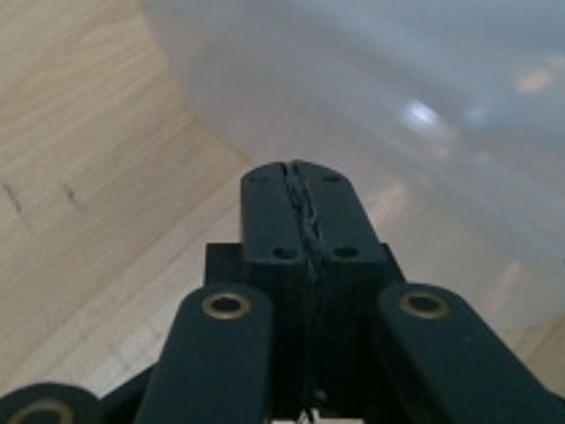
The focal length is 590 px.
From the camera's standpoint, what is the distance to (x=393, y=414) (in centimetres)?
7.5

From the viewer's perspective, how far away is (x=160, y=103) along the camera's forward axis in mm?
250

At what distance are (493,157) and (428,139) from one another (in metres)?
0.025

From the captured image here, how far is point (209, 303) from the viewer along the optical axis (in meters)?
0.075

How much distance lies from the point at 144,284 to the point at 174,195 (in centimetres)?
3.8

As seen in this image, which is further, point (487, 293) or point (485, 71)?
point (485, 71)

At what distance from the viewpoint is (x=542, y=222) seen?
0.722 ft

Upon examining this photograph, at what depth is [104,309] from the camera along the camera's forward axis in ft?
0.724

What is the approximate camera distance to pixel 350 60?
245 mm

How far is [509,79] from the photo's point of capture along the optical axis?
241 millimetres

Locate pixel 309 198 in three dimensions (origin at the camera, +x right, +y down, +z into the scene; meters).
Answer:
(0.005, -0.003, 0.107)

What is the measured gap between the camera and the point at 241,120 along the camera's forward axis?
24.3 centimetres

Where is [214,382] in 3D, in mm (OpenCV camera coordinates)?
(-7, 18, 62)

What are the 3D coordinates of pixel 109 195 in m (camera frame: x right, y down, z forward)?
(-0.072, -0.007, 0.237)

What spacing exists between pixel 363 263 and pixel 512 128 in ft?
0.566

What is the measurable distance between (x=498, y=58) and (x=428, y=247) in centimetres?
8.5

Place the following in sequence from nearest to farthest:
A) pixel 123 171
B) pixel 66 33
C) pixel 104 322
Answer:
pixel 104 322 < pixel 123 171 < pixel 66 33

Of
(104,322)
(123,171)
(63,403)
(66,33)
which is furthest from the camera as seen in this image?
(66,33)

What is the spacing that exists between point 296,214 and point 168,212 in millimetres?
142

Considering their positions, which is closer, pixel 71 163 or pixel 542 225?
pixel 542 225

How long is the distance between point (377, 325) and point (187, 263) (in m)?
0.157

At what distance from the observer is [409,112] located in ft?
0.781

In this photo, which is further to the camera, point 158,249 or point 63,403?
point 158,249
